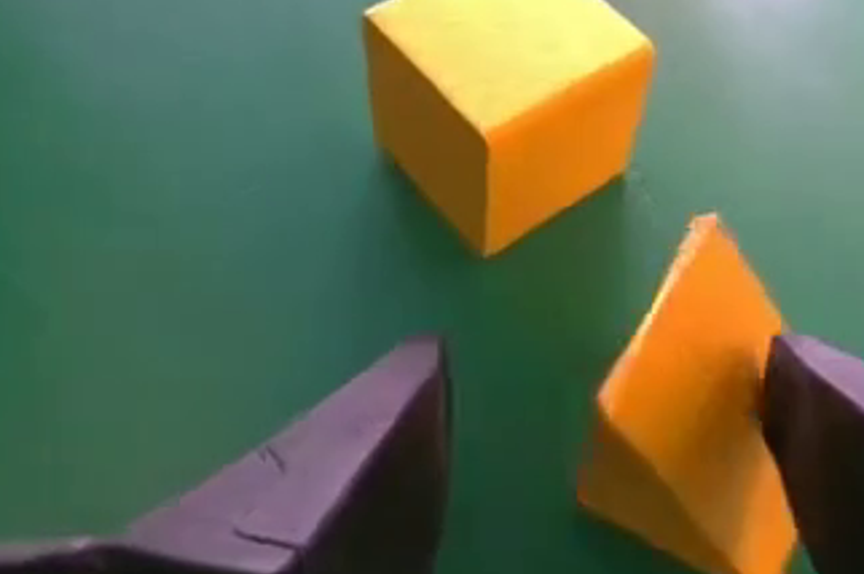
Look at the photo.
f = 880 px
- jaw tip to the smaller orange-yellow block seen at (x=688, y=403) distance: 8 millimeters
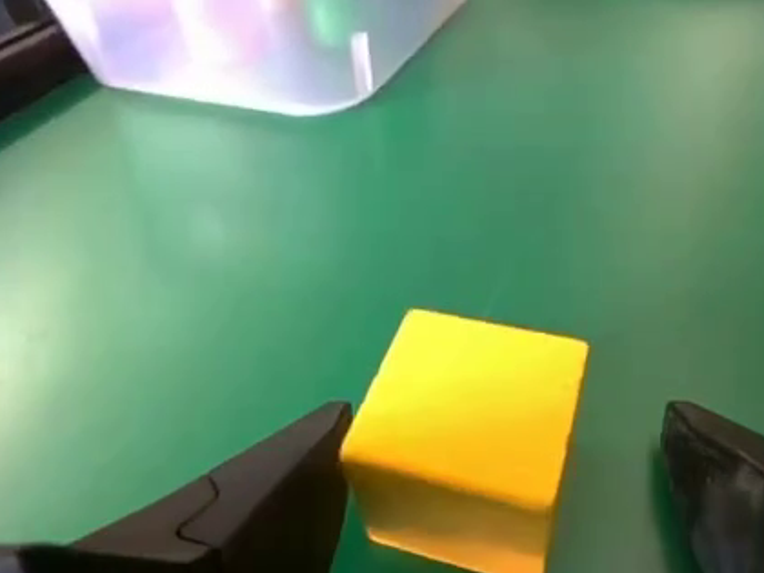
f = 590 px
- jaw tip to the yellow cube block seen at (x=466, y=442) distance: 34 millimeters
